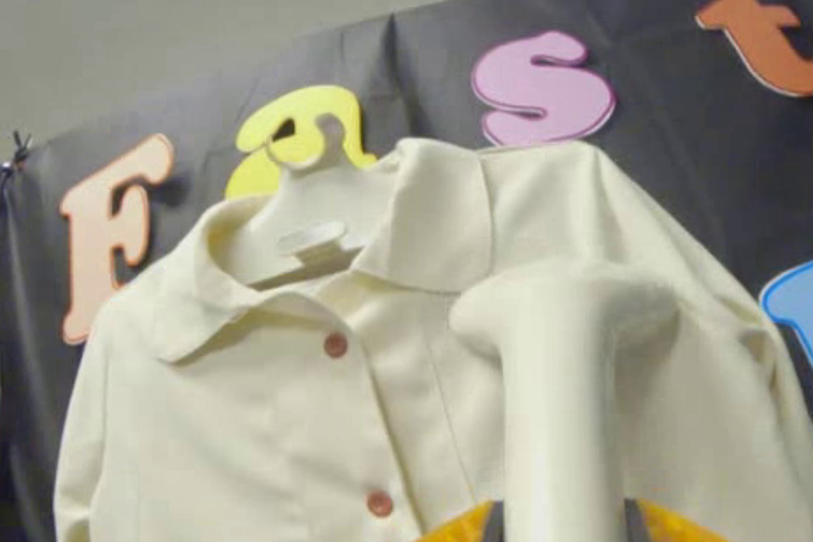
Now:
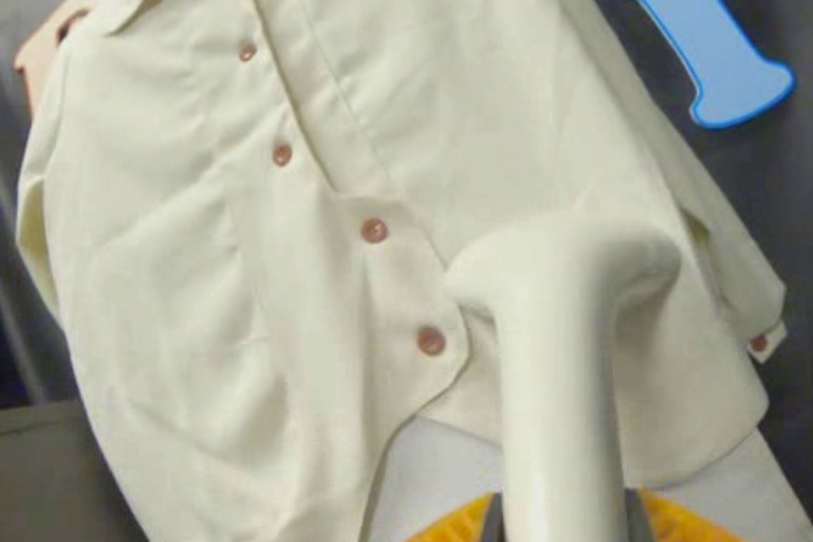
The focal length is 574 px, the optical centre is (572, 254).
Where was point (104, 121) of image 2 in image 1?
[161, 512]
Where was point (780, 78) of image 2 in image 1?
out of view
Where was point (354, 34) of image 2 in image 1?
hidden
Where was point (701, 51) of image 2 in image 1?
out of view
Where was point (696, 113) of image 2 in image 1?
out of view
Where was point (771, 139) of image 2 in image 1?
out of view
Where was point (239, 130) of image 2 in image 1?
out of view
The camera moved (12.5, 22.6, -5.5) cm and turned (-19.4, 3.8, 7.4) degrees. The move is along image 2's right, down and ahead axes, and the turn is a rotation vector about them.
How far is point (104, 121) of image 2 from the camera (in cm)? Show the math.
Same point in image 1: (161, 512)
Lens distortion: too large to triangulate
Estimated depth ≈ 31.3 cm
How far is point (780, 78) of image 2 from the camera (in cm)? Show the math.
Same point in image 1: out of view, so can't triangulate
Estimated depth ≈ 70.9 cm
